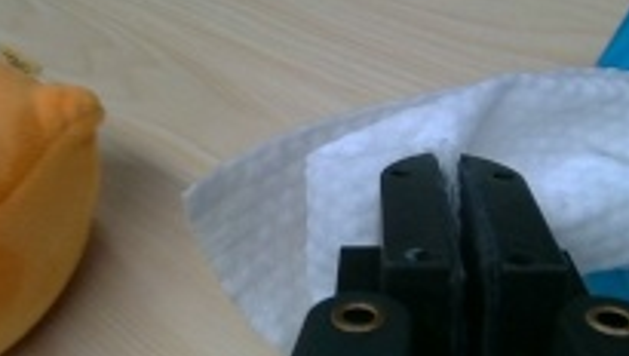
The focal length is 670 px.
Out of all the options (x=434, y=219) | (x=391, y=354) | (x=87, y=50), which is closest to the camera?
(x=391, y=354)

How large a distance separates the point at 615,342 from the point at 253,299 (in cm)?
9.8

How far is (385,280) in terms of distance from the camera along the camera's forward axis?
2.99 inches

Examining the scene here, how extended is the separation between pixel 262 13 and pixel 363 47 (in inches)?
2.65

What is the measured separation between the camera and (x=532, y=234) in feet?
0.259

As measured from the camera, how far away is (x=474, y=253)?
0.267ft

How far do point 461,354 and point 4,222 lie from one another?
0.545ft

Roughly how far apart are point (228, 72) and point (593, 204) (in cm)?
22.7

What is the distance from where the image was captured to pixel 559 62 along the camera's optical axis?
27.3 centimetres

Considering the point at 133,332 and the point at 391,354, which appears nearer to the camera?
the point at 391,354

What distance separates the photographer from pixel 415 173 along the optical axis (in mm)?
99

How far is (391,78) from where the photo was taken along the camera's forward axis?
0.292m

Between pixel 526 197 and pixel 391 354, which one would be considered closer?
pixel 391 354

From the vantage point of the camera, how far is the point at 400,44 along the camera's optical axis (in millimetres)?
306

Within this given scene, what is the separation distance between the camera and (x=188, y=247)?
0.843ft

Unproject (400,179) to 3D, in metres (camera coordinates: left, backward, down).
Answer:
(-0.013, -0.097, 0.000)

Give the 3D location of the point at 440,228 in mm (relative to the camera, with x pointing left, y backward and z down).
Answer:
(-16, -83, 6)
